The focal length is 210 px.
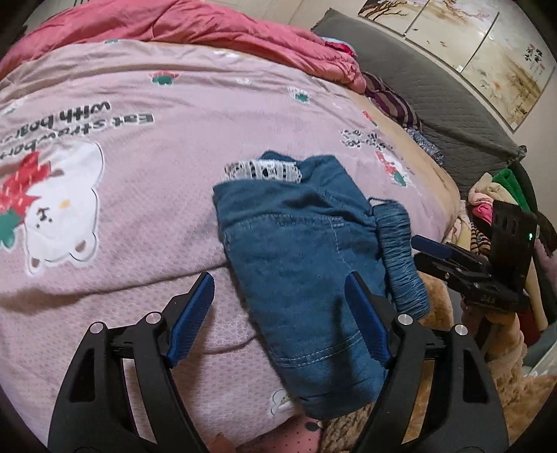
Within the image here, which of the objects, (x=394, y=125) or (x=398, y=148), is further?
(x=394, y=125)

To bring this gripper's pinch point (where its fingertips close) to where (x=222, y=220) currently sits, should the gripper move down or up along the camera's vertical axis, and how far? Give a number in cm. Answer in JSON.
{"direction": "up", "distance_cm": 3.6}

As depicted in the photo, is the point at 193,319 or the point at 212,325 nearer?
the point at 193,319

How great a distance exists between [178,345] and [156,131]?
0.718 feet

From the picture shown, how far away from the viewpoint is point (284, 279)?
127 millimetres

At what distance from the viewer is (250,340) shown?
0.420ft

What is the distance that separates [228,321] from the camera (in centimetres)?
12.6

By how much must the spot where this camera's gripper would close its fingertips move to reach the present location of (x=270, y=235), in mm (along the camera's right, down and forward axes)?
(-4, -26, 8)

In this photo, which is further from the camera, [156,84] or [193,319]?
[156,84]

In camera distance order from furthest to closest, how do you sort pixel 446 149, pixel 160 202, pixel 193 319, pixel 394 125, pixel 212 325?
pixel 446 149 > pixel 394 125 > pixel 160 202 > pixel 212 325 > pixel 193 319

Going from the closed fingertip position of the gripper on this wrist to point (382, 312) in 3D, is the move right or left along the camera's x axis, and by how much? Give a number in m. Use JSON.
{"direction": "right", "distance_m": 0.044}

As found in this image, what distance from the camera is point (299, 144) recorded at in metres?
0.305

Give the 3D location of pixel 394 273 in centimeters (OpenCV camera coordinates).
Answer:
(9.7, 4.3, 15.5)

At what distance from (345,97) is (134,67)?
2.070ft

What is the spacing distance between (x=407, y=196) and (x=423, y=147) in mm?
969

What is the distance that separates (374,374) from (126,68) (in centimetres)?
51.3

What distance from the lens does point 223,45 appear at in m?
0.545

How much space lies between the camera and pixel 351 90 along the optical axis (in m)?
1.000

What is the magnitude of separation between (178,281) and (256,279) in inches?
2.06

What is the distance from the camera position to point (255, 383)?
114 mm

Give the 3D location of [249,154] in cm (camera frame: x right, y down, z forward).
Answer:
(-3.2, -7.7, 23.8)

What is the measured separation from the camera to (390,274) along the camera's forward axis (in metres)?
0.155

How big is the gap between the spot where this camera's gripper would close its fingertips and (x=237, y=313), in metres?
0.038

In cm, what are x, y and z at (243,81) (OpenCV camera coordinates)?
(-6.6, -27.1, 34.5)

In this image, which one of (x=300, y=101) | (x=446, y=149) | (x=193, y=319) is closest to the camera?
(x=193, y=319)

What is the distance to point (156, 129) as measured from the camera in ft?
0.642

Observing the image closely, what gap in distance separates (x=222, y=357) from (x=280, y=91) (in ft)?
1.519
